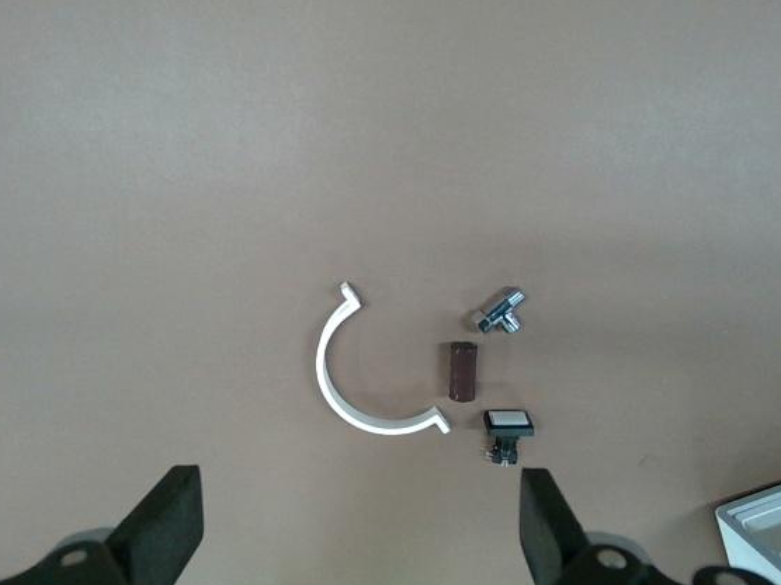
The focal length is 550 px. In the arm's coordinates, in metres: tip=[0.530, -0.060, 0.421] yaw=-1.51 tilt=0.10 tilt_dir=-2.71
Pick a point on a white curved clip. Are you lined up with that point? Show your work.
White curved clip: pixel (382, 427)
Going straight down, the gripper lands at: (371, 281)
Gap right in the picture ≈ 0.008 m
Gap up in the picture ≈ -0.162 m
Picture right, in the arm's axes = (cos(yaw), sin(yaw)) = (cos(-1.51), sin(-1.51)) = (0.061, -0.998)
Picture up, in the arm's axes = (-sin(yaw), cos(yaw)) = (0.998, 0.061)
Move = gap right × picture right + gap up × picture up = 0.008 × (0.061, -0.998) + (-0.162) × (0.998, 0.061) = (-0.161, -0.018) m
Goal = tip + move = (0.530, -0.060) + (-0.161, -0.018) = (0.369, -0.078) m
Length of the move = √((-0.161)² + (-0.018)²) = 0.162 m
Lined up (within 0.02 m)? 0.162 ≥ 0.02, so no
